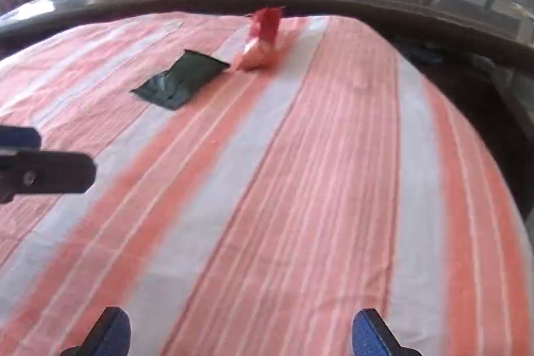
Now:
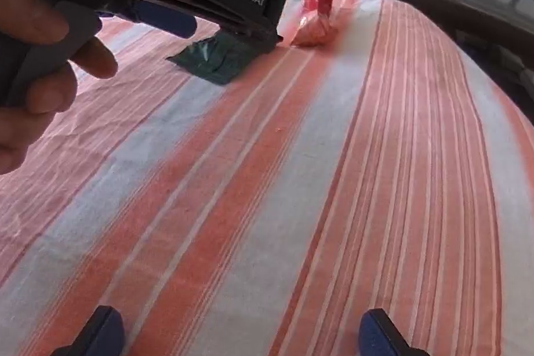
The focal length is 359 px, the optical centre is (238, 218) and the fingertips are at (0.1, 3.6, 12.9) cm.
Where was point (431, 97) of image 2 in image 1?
[354, 103]
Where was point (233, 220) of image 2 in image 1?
[169, 212]
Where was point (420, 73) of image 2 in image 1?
[349, 83]
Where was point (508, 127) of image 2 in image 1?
[428, 121]
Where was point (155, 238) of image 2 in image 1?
[112, 228]
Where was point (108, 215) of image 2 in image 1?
[79, 214]
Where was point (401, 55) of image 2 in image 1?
[334, 68]
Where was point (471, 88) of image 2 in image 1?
[399, 90]
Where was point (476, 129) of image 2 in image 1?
[393, 126]
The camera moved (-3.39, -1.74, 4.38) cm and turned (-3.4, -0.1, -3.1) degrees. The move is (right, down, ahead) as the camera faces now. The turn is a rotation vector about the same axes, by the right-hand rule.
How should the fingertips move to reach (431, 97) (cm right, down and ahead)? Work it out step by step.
Match in image 1: (354, 103)
Lens distortion: too large to triangulate
Depth ~ 20.2 cm
Right of the camera ~ 12.7 cm
Down from the camera ~ -8.0 cm
Offset = (right, down, depth) - fingertips = (12.7, -8.0, 20.2) - (0.1, 3.6, 12.9) = (12.6, -11.6, 7.3) cm
Between the fingers? no
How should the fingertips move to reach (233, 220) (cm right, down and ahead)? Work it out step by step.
Match in image 1: (169, 212)
Lens distortion: small
Corrected for the turn = (169, 212) rotated by (3.4, 0.1, 3.1) degrees = (170, 187)
Disparity in x = 170 - 233 = -63 px
Pixels from centre = 170 - 238 = -68 px
Depth = (focal length * move right - pixels from centre * move ahead) / disparity = (359 * (-3.39) - (-68) * 4.38) / (-63) = (-1217.01 - (-297.84)) / (-63) = -919.17 / (-63) = 14.6 cm
Right of the camera = (x - centre x) * depth / focal length = (233 - 238) * 14.6 / 359 = -0.2 cm
Down from the camera = (y - centre y) * depth / focal length = (220 - 218) * 14.6 / 359 = 0.1 cm
Offset = (right, down, depth) - fingertips = (-0.2, 0.1, 14.6) - (0.1, 3.6, 12.9) = (-0.3, -3.5, 1.7) cm
Between the fingers? no
